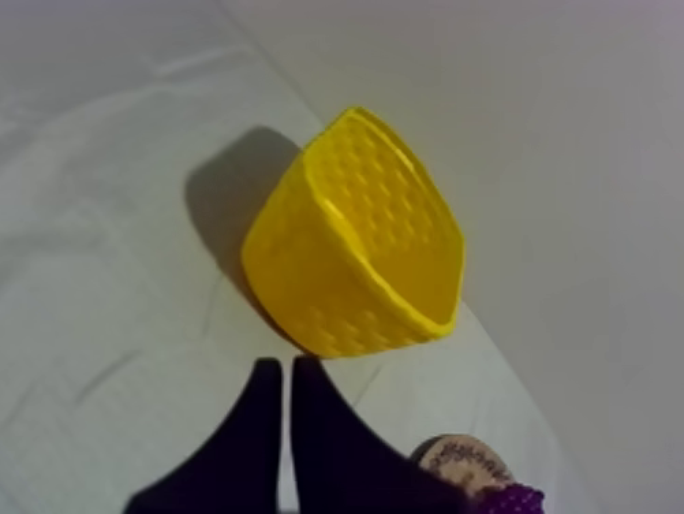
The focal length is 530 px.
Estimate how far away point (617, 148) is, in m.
0.581
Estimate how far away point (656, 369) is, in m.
0.689
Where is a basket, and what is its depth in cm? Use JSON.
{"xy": [378, 293], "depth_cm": 36.9}
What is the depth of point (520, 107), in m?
0.614
